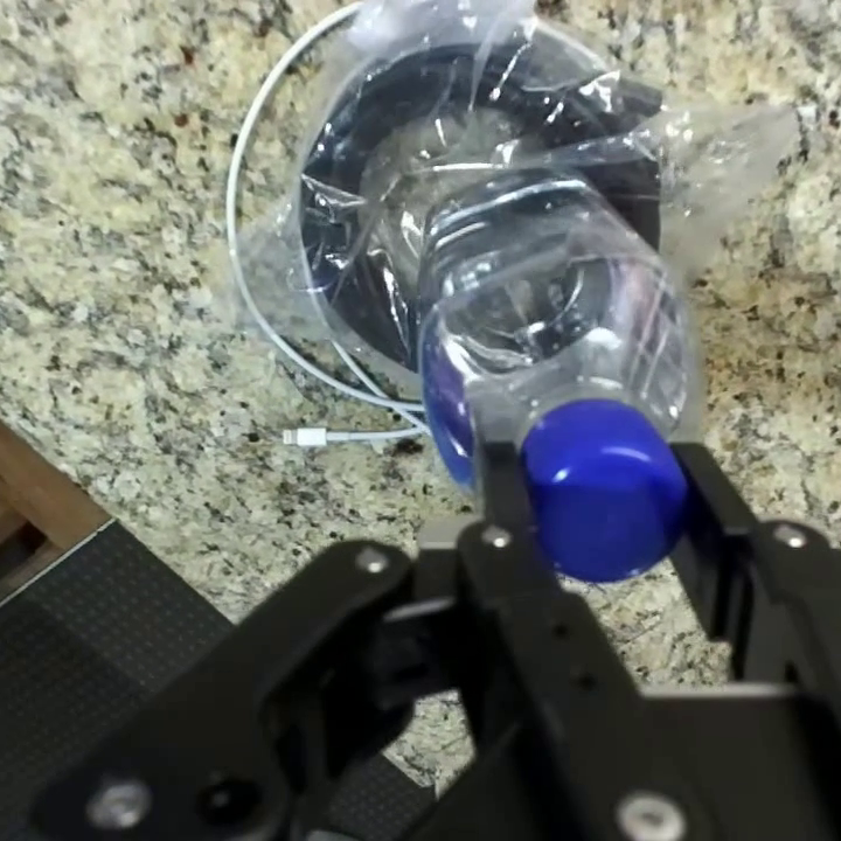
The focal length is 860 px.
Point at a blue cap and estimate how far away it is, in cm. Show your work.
Pixel: (607, 486)
Endpoints: (591, 399), (625, 577)
Apparent span = sqrt((625 - 591)^2 + (577 - 399)^2) = 181 px
Actual span: about 3.5 cm
Distance = focal length * actual span / apparent span = 860 * 3.5 / 181 = 16.6 cm
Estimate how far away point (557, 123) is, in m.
0.28
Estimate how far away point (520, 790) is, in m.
0.08
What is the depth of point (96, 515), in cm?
131.4
